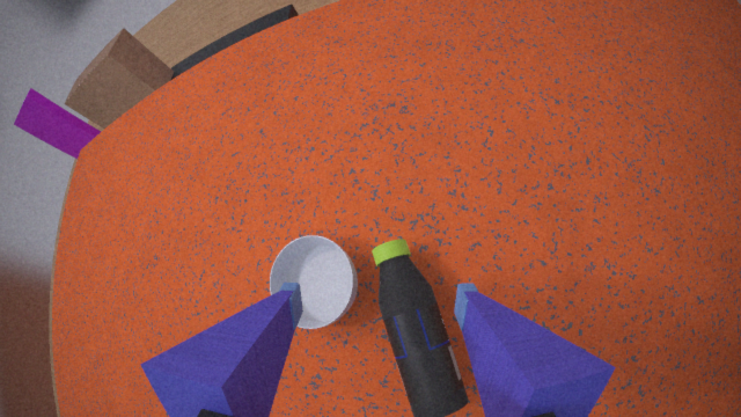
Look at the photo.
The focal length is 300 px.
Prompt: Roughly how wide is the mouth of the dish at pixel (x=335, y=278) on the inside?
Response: 8.1 cm

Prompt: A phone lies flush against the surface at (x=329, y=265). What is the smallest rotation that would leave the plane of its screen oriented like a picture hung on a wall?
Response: 90°

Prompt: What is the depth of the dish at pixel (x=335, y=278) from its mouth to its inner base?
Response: 2.4 cm

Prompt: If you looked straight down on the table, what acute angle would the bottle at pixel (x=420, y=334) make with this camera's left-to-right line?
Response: 73°

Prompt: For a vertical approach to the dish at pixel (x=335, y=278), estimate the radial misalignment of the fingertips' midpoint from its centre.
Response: 8.6 cm

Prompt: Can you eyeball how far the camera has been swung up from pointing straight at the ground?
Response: 24°

